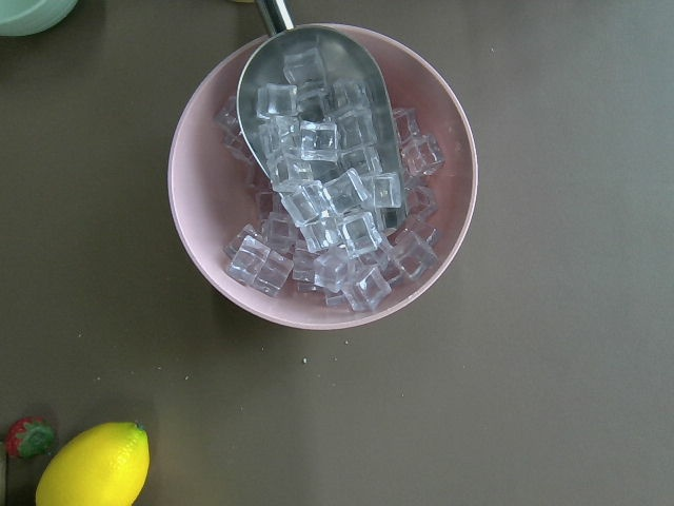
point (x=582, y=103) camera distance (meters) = 0.405
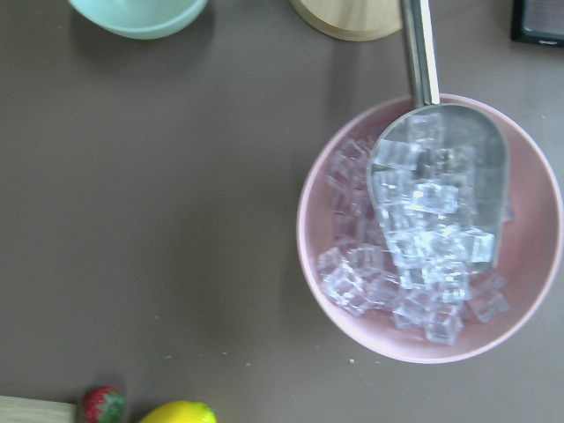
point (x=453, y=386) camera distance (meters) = 0.392
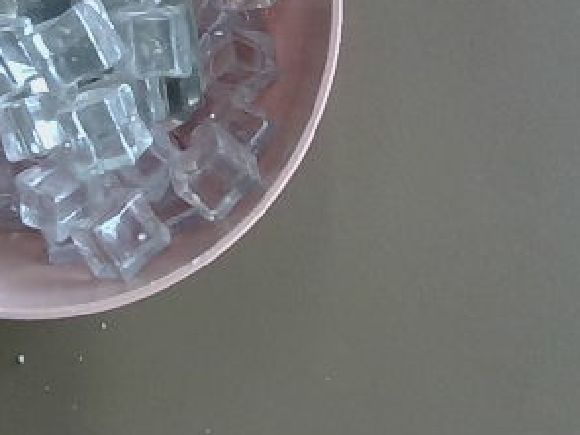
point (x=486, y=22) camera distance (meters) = 0.382
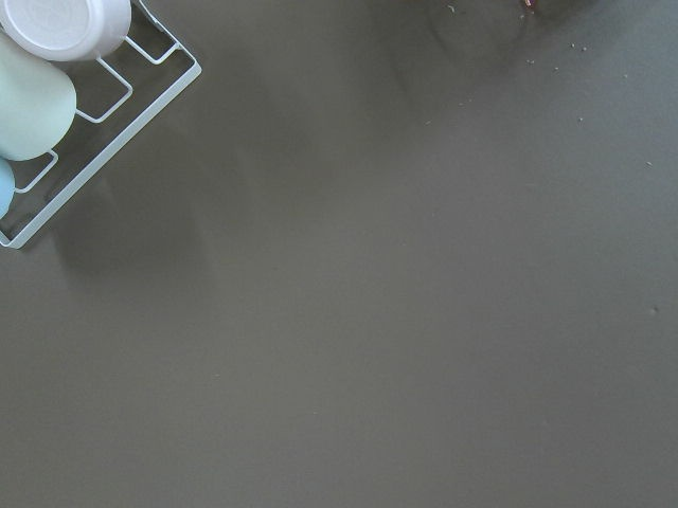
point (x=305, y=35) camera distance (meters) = 0.435
